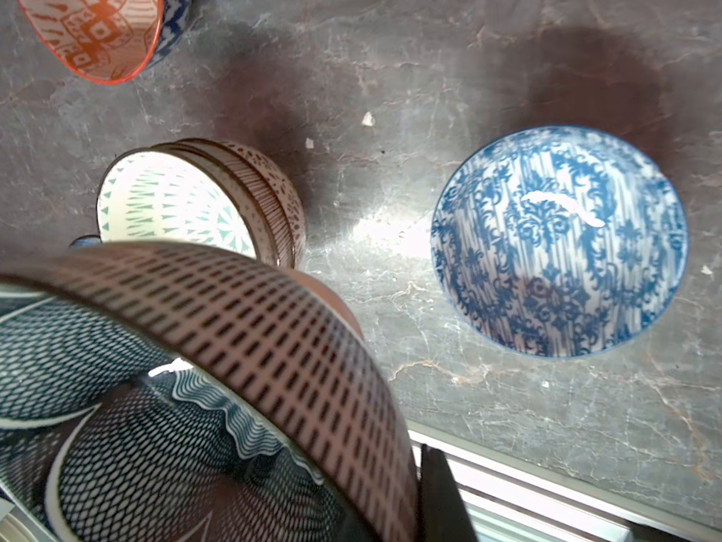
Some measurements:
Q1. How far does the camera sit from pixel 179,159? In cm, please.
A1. 21.8 cm.

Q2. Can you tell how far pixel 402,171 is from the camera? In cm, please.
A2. 26.4 cm.

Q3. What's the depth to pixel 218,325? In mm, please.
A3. 63 mm.

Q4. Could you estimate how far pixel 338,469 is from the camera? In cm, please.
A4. 6.0 cm.

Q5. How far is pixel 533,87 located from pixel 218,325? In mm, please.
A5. 215 mm.

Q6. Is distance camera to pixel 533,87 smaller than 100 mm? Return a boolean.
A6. False

